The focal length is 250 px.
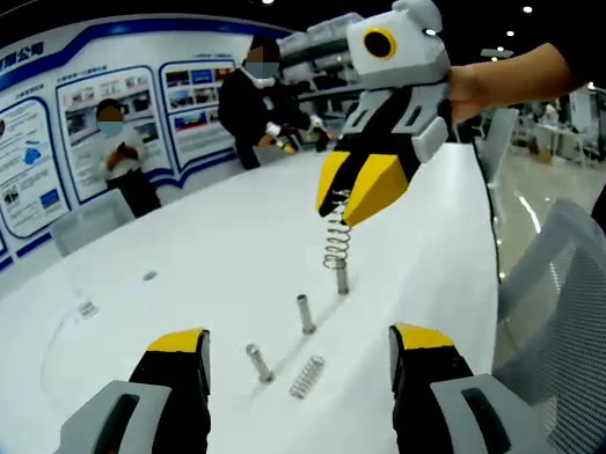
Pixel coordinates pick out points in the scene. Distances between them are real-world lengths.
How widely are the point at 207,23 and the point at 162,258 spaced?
9.094 ft

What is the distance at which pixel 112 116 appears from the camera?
1289 mm

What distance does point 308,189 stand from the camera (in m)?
0.844

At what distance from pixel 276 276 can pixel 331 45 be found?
2660 millimetres

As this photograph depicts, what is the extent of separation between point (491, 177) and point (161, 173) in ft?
7.909

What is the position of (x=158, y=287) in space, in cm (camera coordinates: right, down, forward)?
(-28.5, 12.4, 41.5)

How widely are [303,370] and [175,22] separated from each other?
2897mm

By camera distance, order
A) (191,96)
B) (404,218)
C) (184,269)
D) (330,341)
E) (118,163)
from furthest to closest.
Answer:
1. (191,96)
2. (118,163)
3. (404,218)
4. (184,269)
5. (330,341)

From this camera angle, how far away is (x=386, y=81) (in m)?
0.170

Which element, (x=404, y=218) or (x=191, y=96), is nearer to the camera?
(x=404, y=218)

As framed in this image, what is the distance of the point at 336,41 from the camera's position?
194.3cm

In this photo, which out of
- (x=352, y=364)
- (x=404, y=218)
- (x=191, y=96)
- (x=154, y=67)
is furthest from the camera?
(x=191, y=96)

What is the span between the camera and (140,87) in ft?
5.148

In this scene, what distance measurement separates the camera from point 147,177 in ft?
6.083

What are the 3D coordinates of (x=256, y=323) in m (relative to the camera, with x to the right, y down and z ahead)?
(-0.063, 0.134, 0.316)

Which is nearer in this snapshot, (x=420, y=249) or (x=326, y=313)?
(x=326, y=313)

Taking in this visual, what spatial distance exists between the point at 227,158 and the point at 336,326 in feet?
8.323

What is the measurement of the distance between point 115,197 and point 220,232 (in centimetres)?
76.1

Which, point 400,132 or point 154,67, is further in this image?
point 154,67

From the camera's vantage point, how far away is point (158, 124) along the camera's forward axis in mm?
1816

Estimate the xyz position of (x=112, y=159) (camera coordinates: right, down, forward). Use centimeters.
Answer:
(-137.8, -47.7, 134.1)

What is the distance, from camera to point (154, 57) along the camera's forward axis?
157.2 centimetres

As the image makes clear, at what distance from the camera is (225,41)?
211.3cm
